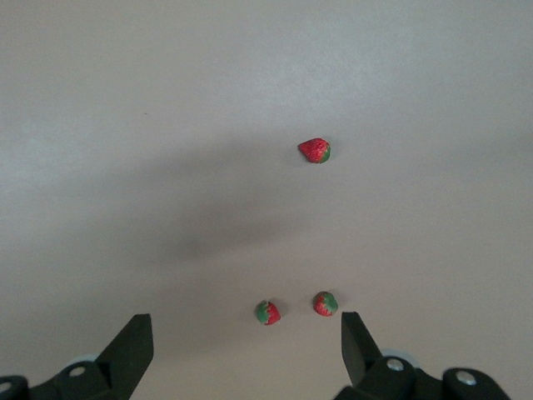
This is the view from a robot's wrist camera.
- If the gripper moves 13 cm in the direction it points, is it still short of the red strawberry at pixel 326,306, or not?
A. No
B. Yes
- B
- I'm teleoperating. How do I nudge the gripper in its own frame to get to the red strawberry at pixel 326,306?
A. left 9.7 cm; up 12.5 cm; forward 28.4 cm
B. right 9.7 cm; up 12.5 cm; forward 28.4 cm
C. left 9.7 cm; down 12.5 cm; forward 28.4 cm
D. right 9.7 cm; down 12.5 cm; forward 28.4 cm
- D
